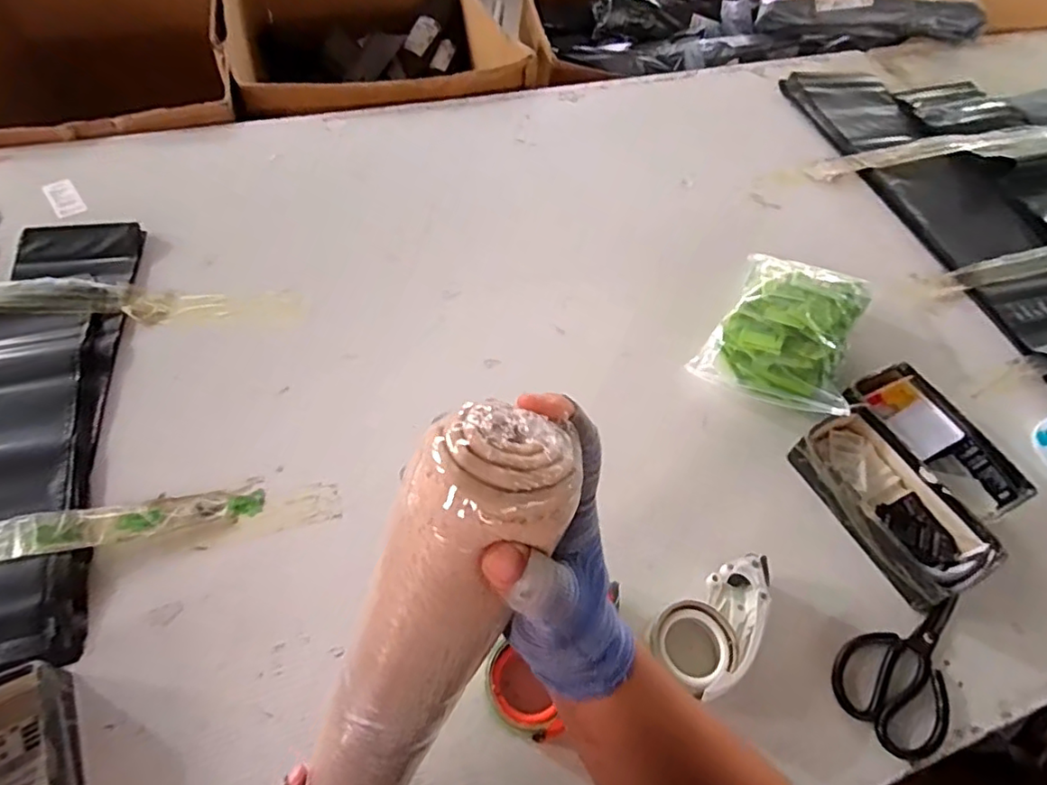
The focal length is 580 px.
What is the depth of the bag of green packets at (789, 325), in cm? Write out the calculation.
Edge pixels: (685, 365), (847, 410)
Real size ≈ 23.1 cm
Size in the image = √((847 − 685)² + (410 − 365)²) = 168 px
Depth = focal length × real size / size in the image = 580 × 23.1 / 168 = 79.8 cm
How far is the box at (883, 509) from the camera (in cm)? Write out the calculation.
Edge pixels: (824, 419), (969, 587)
Real size ≈ 26.0 cm
Size in the image = √((969 − 824)² + (587 − 419)²) = 222 px
Depth = focal length × real size / size in the image = 580 × 26.0 / 222 = 67.9 cm
